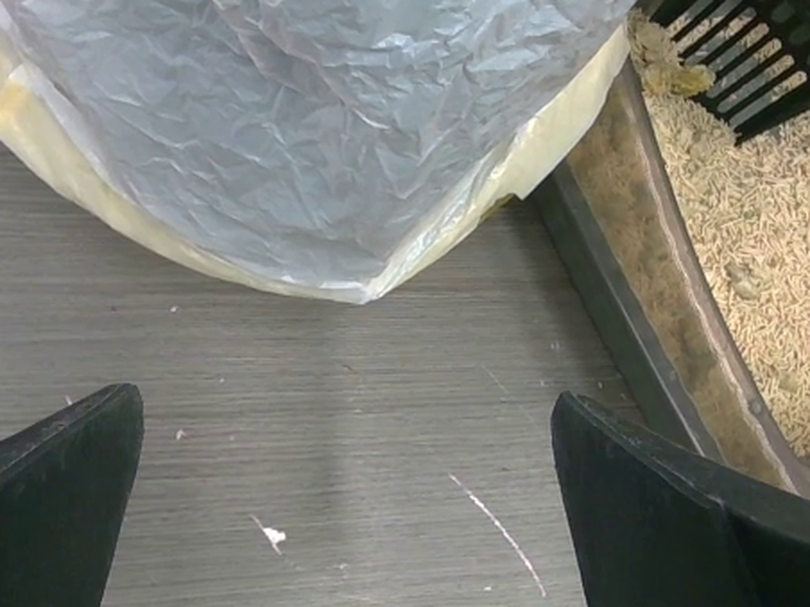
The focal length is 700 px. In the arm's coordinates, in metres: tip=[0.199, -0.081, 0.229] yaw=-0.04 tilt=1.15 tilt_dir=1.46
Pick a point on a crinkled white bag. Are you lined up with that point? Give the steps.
Crinkled white bag: at (292, 86)
Spot straight below the gripper: (276, 466)
Error right in the image ~ -0.012 m (measured in the arm's xy plane; from this camera angle, the point appears right of the landing spot)
Error up in the image ~ 0.089 m
Image right, in the arm's axes = (cos(yaw), sin(yaw)) = (cos(-0.04), sin(-0.04)) = (0.999, -0.040)
Image up, in the arm's axes = (-sin(yaw), cos(yaw)) = (0.040, 0.999)
Move = error right * image right + error up * image up = -0.012 * (0.999, -0.040) + 0.089 * (0.040, 0.999) = (-0.008, 0.089) m
Target = tip + move = (0.199, -0.081) + (-0.008, 0.089) = (0.191, 0.008) m
Distance to move = sqrt((-0.008)**2 + 0.089**2) = 0.089 m
Lined up (within 0.02 m)? 0.089 >= 0.02, so no
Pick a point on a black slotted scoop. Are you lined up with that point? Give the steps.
Black slotted scoop: at (751, 15)
Spot straight below the gripper: (276, 466)
Error right in the image ~ 0.238 m
Error up in the image ~ 0.234 m
Image right, in the arm's axes = (cos(yaw), sin(yaw)) = (cos(-0.04), sin(-0.04)) = (0.999, -0.040)
Image up, in the arm's axes = (-sin(yaw), cos(yaw)) = (0.040, 0.999)
Move = error right * image right + error up * image up = 0.238 * (0.999, -0.040) + 0.234 * (0.040, 0.999) = (0.247, 0.224) m
Target = tip + move = (0.199, -0.081) + (0.247, 0.224) = (0.446, 0.143) m
Distance to move = sqrt(0.247**2 + 0.224**2) = 0.333 m
Lined up (within 0.02 m)? 0.333 >= 0.02, so no
